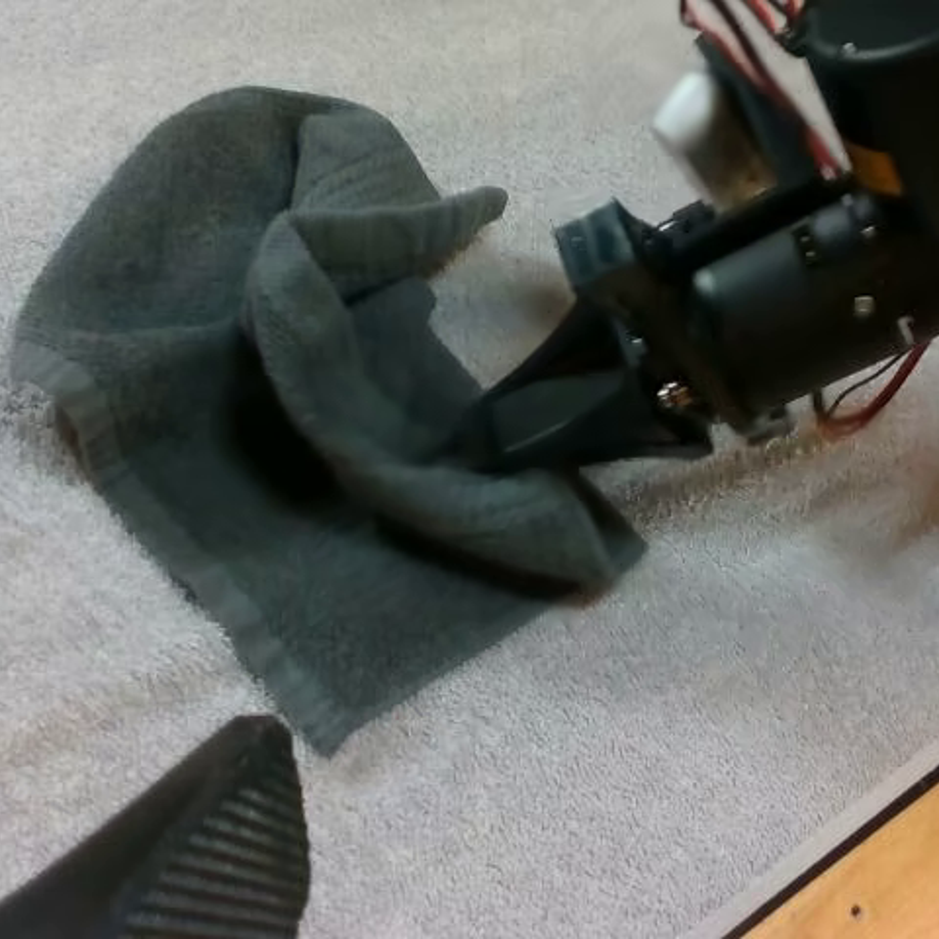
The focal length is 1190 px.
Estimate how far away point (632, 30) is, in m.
0.621
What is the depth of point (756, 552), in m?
0.451
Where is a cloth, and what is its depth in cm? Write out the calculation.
Location: (241, 362)
Opposite edges: (149, 136), (511, 627)
Size in pixels = √((511 − 149)² + (627 − 136)²) = 610 px
Actual size ≈ 21.5 cm
Distance = focal length × actual size / size in pixels = 1190 × 21.5 / 610 = 41.9 cm
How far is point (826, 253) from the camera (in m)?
0.328
